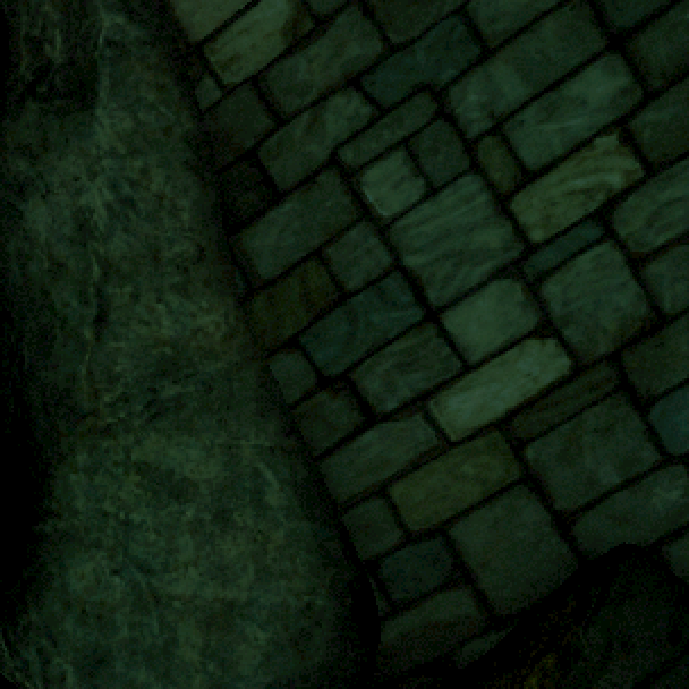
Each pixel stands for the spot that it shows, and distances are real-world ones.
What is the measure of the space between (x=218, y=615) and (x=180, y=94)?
3897mm

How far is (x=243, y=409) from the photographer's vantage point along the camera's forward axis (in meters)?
5.53

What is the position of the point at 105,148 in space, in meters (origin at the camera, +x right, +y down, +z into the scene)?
(-1.72, -1.41, 5.63)

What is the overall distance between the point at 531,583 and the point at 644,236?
2.56 metres

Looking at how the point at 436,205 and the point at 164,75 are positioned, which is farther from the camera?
the point at 164,75

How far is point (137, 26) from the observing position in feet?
19.0

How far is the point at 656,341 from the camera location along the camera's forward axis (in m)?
4.79

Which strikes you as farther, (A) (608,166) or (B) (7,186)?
(B) (7,186)

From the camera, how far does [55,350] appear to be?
224 inches

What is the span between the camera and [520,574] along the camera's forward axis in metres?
5.05

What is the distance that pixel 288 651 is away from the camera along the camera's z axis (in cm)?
529

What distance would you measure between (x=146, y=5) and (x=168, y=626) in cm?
464

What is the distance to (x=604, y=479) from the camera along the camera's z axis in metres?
4.88

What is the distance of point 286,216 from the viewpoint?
5540mm

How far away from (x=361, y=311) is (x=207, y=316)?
1.18m

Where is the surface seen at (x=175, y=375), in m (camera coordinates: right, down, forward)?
(-1.24, 0.25, 5.58)

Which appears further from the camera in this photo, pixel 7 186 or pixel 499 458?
pixel 7 186

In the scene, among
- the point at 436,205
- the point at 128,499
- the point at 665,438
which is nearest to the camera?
the point at 665,438

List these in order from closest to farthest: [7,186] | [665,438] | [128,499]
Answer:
[665,438] → [128,499] → [7,186]

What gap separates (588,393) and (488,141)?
1.90 meters

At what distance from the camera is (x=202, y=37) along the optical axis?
225 inches

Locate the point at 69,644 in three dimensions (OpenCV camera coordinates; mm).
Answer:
(-2028, 2258, 5491)

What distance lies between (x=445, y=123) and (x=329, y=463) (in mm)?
2606
